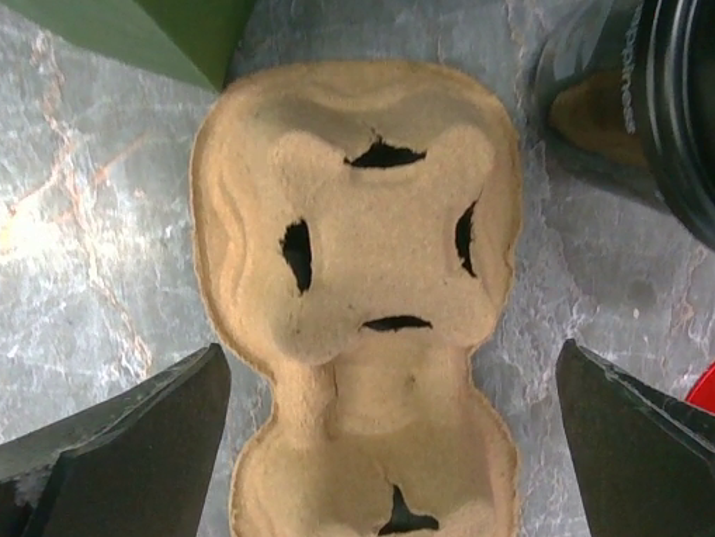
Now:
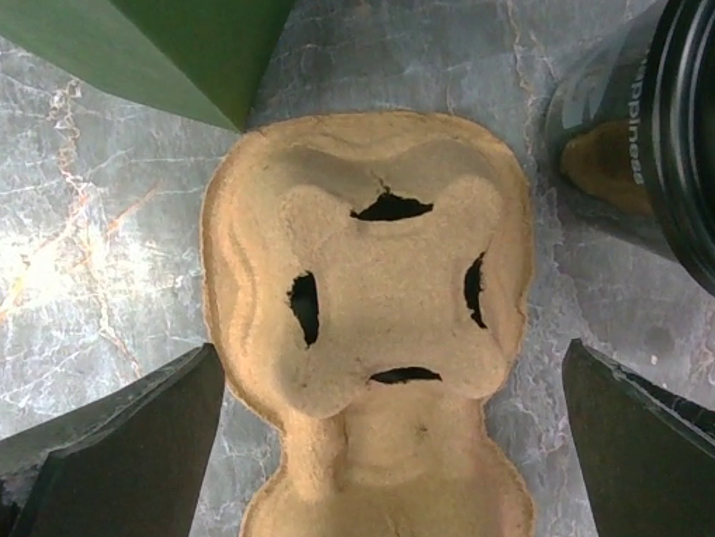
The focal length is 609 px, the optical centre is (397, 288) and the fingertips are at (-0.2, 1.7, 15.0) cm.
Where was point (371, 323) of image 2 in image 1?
[364, 271]
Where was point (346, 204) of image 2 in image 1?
[339, 151]
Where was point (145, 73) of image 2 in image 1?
[118, 24]
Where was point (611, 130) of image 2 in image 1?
[603, 80]
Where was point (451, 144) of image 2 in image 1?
[442, 95]
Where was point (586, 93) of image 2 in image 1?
[577, 45]
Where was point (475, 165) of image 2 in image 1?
[466, 116]
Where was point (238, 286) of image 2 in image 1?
[228, 236]
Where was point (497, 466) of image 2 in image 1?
[484, 415]
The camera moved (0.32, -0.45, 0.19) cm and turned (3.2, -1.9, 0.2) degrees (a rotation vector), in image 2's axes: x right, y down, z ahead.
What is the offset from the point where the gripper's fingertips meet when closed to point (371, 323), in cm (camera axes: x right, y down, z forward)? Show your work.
In image 1: (364, 271)
Lens distortion: small
With the camera's turn undone = (364, 271) rotated by (-3.2, 1.9, -0.2) degrees = (384, 305)
Parallax in y = 305 - 323 = -18 px
Pixels from centre = 305 - 288 = 17 px
Depth = (focal length × move down - pixels from centre × move ahead) / parallax = (609 × (-0.45) - 17 × 0.19) / (-18) = (-274.05 - 3.23) / (-18) = -277.28 / (-18) = 15.4 cm
Right of the camera = (x - centre x) × depth / focal length = (371 - 397) × 15.4 / 609 = -0.7 cm
Down from the camera = (y - centre y) × depth / focal length = (323 - 288) × 15.4 / 609 = 0.9 cm
From the fingertips = (right, down, depth) - fingertips = (-0.7, 0.9, 15.4) - (-0.2, 1.7, 15.0) = (-0.5, -0.8, 0.4) cm
Between the fingers? maybe
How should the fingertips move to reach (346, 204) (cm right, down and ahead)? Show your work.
In image 1: (339, 151)
Lens distortion: small
With the camera's turn undone = (339, 151) rotated by (-3.2, 1.9, -0.2) degrees = (359, 187)
Parallax in y = 187 - 204 = -17 px
Pixels from centre = 187 - 288 = -101 px
Depth = (focal length × move down - pixels from centre × move ahead) / parallax = (609 × (-0.45) - (-101) × 0.19) / (-17) = (-274.05 - (-19.19)) / (-17) = -254.86 / (-17) = 15.0 cm
Right of the camera = (x - centre x) × depth / focal length = (346 - 397) × 15.0 / 609 = -1.3 cm
Down from the camera = (y - centre y) × depth / focal length = (204 - 288) × 15.0 / 609 = -2.1 cm
From the fingertips = (right, down, depth) - fingertips = (-1.3, -2.1, 15.0) - (-0.2, 1.7, 15.0) = (-1.1, -3.8, 0.0) cm
Between the fingers? no
